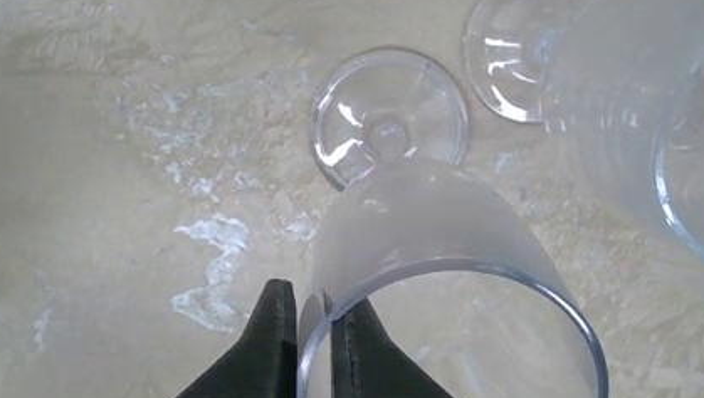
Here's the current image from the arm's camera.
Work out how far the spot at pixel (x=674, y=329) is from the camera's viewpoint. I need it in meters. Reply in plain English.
The picture puts the spot at pixel (x=674, y=329) at a depth of 0.364 meters.
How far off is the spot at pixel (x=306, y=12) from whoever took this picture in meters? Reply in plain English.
The camera's distance to the spot at pixel (x=306, y=12) comes out to 0.308 meters.
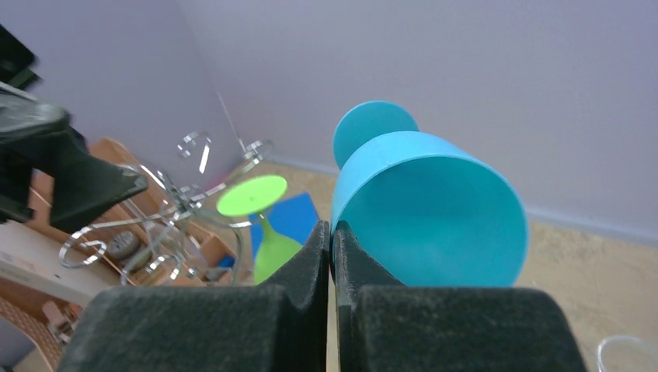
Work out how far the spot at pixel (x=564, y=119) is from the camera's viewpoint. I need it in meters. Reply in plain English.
The picture puts the spot at pixel (x=564, y=119) at a depth of 0.541 meters.
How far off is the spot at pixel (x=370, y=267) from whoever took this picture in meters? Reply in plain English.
The camera's distance to the spot at pixel (x=370, y=267) comes out to 0.091 meters.
